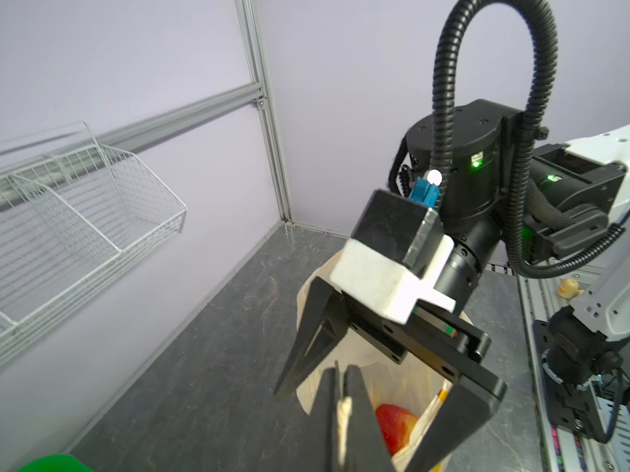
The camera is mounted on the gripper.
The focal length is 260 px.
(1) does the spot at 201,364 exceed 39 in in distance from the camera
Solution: no
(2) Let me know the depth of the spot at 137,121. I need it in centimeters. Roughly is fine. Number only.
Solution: 50
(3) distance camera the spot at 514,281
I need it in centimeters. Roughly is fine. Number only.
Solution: 62
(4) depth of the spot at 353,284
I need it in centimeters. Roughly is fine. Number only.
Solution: 11
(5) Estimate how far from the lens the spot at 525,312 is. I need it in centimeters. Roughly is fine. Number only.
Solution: 56
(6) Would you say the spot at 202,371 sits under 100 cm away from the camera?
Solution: yes
